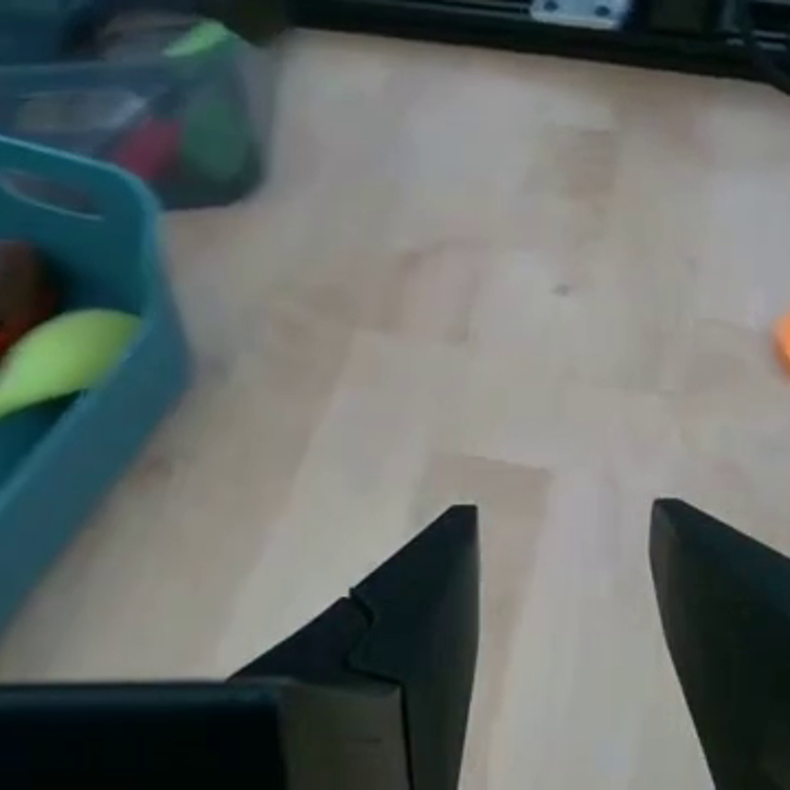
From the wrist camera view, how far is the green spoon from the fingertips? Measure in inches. 9.4 inches
